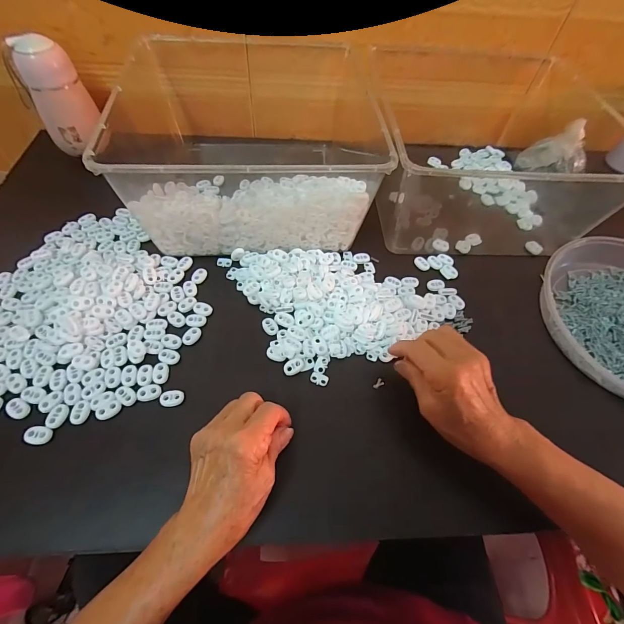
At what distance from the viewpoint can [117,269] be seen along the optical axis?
39.9cm

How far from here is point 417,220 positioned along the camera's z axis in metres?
0.474

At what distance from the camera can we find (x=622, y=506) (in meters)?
0.247

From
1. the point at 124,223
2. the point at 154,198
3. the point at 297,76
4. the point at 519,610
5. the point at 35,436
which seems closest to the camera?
the point at 35,436

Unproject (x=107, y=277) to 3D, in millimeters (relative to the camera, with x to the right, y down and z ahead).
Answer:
(-238, -40, 390)

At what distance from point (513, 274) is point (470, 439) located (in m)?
0.276

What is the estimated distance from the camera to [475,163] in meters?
0.586

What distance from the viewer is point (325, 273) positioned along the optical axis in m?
0.413

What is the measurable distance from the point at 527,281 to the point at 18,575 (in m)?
1.256

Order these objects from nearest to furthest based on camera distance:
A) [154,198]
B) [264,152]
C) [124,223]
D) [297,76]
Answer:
[154,198] → [124,223] → [297,76] → [264,152]

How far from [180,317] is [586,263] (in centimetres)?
54.1

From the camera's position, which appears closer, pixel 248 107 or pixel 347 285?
pixel 347 285

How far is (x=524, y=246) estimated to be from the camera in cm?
48.5

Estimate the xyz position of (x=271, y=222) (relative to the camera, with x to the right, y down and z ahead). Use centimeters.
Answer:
(-4.7, -10.6, 39.5)

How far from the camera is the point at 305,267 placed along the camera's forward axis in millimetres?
420

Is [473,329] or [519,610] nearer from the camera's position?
[473,329]

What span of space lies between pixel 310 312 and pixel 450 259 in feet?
0.700

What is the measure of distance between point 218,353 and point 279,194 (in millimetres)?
221

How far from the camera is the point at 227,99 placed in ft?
1.806

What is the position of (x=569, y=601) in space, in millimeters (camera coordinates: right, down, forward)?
(422, 474, 550)

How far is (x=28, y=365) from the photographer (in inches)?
13.42

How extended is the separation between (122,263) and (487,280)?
0.464m

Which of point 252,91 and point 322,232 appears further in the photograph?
point 252,91
